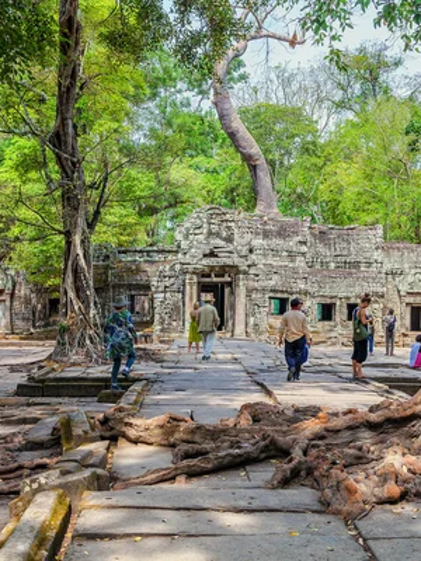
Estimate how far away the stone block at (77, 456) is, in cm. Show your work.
Edges: (58, 461), (92, 450)
Physical size ~ 24.1 cm
Size in the image = sqrt((92 - 58)**2 + (461 - 450)**2) = 36 px
Focal length ~ 660 px
Depth = focal length * physical size / size in the image = 660 * 24.1 / 36 = 441.8 cm
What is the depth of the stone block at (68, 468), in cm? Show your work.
Edges: (54, 468), (83, 467)
Physical size ~ 18.4 cm
Size in the image = sqrt((83 - 54)**2 + (468 - 467)**2) = 29 px
Depth = focal length * physical size / size in the image = 660 * 18.4 / 29 = 418.8 cm
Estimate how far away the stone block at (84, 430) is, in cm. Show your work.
Edges: (77, 409), (86, 443)
Physical size ~ 29.5 cm
Size in the image = sqrt((86 - 77)**2 + (443 - 409)**2) = 35 px
Depth = focal length * physical size / size in the image = 660 * 29.5 / 35 = 556.3 cm
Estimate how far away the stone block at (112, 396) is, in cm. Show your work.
Edges: (97, 396), (122, 396)
Physical size ~ 35.3 cm
Size in the image = 122 - 97 = 25 px
Depth = focal length * physical size / size in the image = 660 * 35.3 / 25 = 931.9 cm
